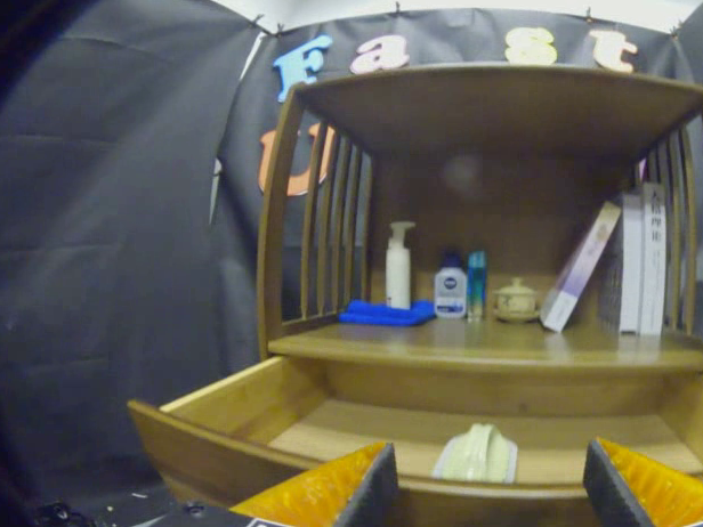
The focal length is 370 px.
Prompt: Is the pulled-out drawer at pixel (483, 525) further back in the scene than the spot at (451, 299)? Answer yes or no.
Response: no

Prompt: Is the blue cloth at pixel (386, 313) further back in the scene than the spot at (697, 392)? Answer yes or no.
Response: yes

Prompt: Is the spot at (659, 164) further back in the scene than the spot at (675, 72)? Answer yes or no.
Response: no

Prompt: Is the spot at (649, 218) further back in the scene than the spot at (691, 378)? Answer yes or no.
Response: yes

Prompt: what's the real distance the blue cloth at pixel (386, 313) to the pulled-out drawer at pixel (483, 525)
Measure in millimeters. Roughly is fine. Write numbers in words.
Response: four hundred eighty millimetres

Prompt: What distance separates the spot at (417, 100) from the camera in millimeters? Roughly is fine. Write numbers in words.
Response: four hundred ninety-six millimetres

